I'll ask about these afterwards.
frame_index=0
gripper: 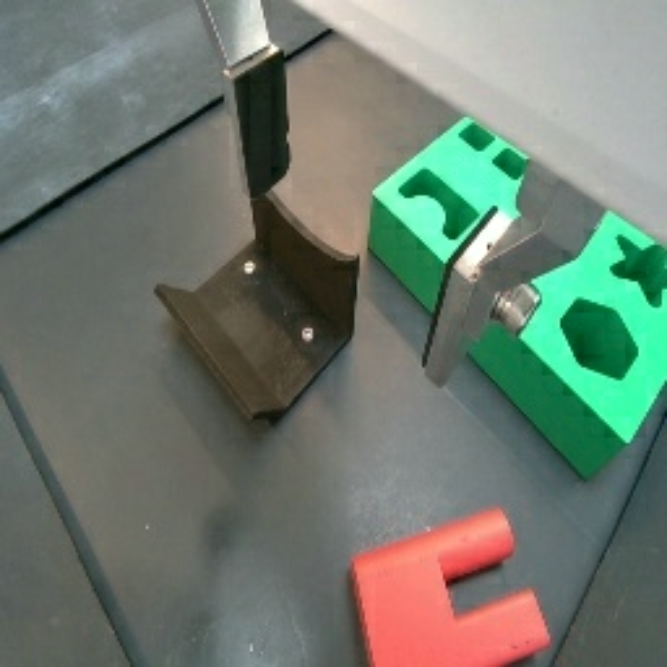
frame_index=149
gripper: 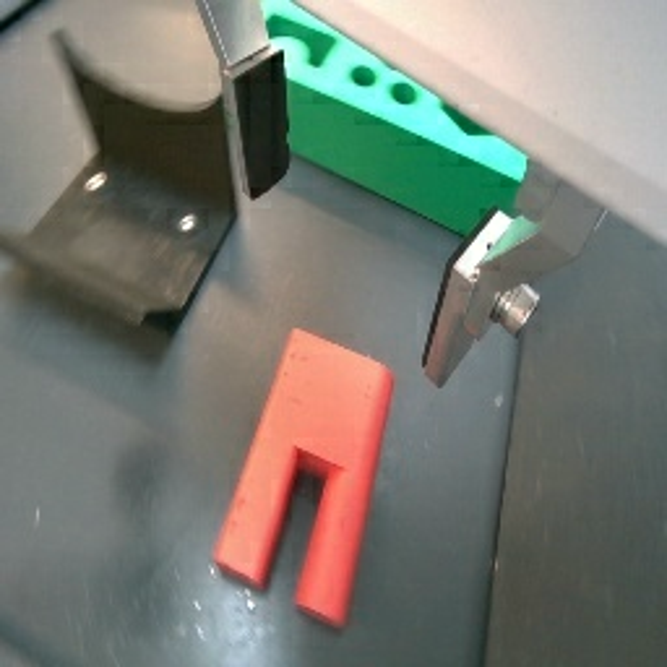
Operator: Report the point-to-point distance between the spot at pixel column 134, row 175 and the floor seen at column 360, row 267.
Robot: 17.6 centimeters
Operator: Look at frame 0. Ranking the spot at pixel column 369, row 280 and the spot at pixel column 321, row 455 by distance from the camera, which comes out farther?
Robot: the spot at pixel column 369, row 280
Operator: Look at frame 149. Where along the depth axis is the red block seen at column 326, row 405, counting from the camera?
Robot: 21.4 centimeters
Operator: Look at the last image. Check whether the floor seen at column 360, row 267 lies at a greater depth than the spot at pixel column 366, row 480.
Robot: yes
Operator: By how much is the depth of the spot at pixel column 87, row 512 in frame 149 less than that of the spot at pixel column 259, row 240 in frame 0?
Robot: 17.0 centimeters
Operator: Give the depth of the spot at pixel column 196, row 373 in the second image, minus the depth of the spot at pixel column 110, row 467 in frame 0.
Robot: -4.8 centimeters
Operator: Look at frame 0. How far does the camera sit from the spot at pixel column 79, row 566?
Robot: 25.2 centimeters
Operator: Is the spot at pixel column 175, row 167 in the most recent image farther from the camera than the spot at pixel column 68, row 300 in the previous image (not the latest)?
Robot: no
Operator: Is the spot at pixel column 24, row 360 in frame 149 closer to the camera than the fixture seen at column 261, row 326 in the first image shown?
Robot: yes
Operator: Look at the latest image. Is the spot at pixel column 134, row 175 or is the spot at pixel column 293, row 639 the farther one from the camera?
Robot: the spot at pixel column 134, row 175
